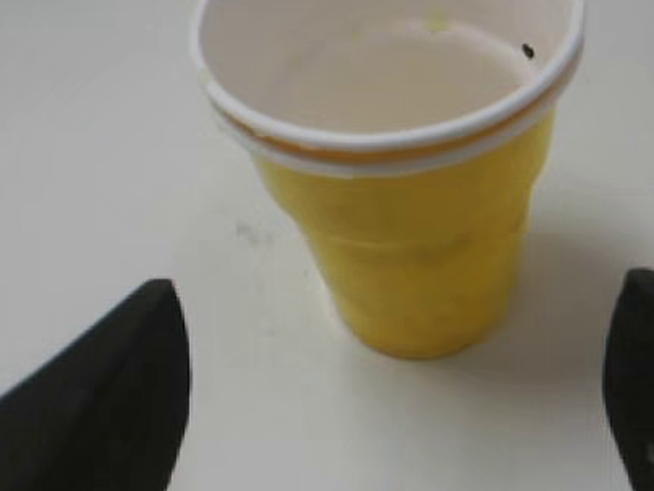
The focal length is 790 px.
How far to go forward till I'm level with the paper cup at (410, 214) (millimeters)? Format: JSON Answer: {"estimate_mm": 21}
